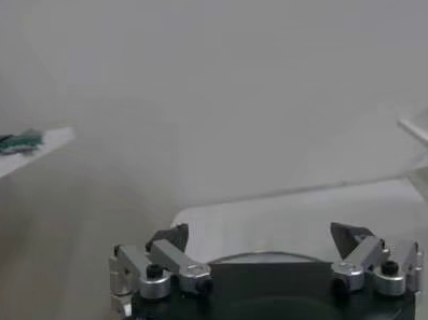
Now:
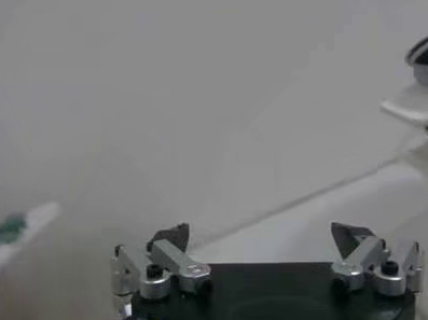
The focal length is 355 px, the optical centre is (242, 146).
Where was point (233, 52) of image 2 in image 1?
[273, 31]
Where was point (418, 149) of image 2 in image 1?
[423, 169]
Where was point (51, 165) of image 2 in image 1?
[74, 94]
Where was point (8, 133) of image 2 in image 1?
[41, 53]
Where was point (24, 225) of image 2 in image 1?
[40, 142]
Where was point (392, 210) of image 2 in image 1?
[382, 221]
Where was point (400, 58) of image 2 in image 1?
out of view
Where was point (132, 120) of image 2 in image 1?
[160, 71]
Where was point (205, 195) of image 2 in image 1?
[210, 161]
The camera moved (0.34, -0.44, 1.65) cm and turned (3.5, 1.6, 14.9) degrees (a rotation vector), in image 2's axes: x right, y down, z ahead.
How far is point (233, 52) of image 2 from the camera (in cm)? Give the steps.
Same point in image 1: (273, 31)
Lens distortion: small
Corrected for the turn = (273, 31) rotated by (-3.5, -1.6, -14.9) degrees = (235, 52)
Disparity in x = 235 − 233 = 2 px, too small to triangulate
Depth ≈ 58.6 cm
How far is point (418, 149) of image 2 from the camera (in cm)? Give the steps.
Same point in image 1: (423, 169)
Lens distortion: small
Corrected for the turn = (423, 169) rotated by (-3.5, -1.6, -14.9) degrees = (414, 145)
Disparity in x = 414 − 418 = -4 px, too small to triangulate
Depth ≈ 35.0 cm
